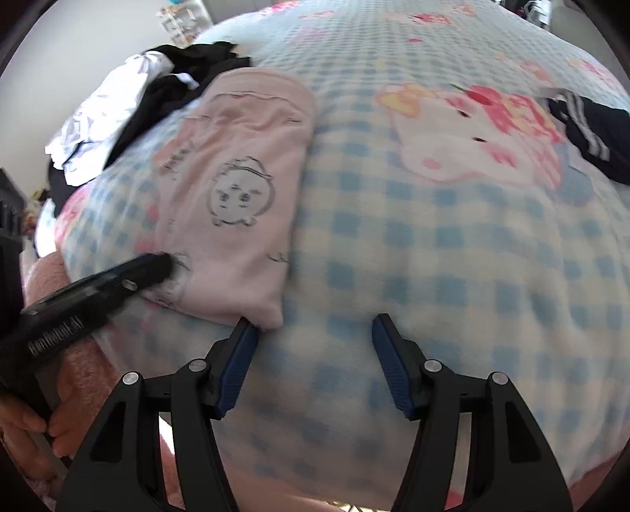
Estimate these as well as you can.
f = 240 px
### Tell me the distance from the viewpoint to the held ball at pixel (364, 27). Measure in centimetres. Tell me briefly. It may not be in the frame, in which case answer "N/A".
N/A

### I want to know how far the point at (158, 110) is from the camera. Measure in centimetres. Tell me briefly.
Looks like 26.4 cm.

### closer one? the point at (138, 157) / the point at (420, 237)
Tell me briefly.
The point at (420, 237), I think.

